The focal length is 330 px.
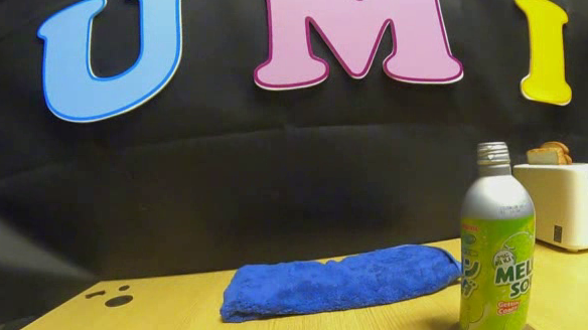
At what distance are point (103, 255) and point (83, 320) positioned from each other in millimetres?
178

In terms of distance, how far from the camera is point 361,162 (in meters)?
0.539

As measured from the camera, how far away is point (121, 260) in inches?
21.60

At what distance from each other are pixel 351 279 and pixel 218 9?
554 millimetres

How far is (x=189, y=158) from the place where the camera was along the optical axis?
20.85 inches

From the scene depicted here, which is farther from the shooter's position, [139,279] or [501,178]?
[139,279]

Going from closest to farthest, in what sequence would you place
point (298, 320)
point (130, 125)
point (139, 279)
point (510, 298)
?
point (510, 298), point (298, 320), point (130, 125), point (139, 279)

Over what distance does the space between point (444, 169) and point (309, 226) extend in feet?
0.899

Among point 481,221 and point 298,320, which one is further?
point 298,320

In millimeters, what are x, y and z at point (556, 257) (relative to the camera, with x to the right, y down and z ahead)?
(422, 139, 372)

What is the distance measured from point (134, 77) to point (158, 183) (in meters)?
0.223

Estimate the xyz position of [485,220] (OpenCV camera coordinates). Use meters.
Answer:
(0.136, 0.038, 0.197)

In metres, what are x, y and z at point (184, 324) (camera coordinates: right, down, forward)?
(-0.147, 0.224, 0.350)

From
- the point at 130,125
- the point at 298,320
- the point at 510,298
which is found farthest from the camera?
the point at 130,125

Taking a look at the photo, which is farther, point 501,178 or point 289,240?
point 289,240

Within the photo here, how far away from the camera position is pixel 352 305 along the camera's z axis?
340mm

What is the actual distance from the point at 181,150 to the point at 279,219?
217mm

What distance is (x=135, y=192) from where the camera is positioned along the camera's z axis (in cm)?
53.2

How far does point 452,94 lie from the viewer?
0.531 meters

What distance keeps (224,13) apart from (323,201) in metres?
0.428

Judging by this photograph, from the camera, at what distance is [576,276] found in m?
0.285

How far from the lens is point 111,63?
508 mm

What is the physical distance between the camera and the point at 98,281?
55.4 cm
